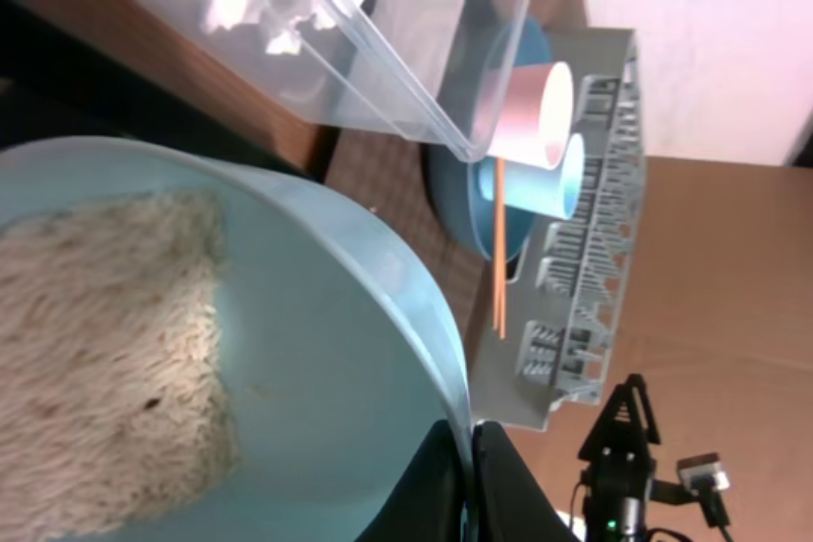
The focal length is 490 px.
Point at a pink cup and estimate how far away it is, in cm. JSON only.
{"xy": [533, 130], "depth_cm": 33.6}
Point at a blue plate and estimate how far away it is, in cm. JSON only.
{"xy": [465, 211], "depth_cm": 35.4}
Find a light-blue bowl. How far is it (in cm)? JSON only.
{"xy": [342, 339], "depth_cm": 12.6}
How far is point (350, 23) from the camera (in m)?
0.137
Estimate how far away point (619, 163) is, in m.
0.752
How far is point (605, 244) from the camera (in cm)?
74.4
